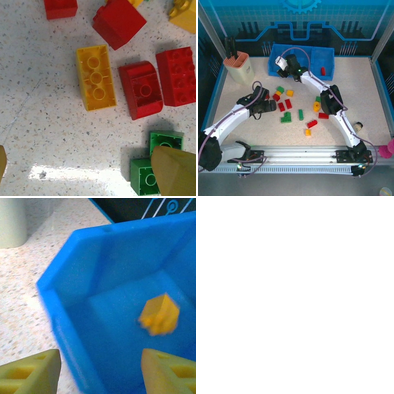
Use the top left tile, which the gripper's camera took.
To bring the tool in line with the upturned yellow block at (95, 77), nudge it right.
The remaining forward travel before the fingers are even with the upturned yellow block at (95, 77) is 91 millimeters.
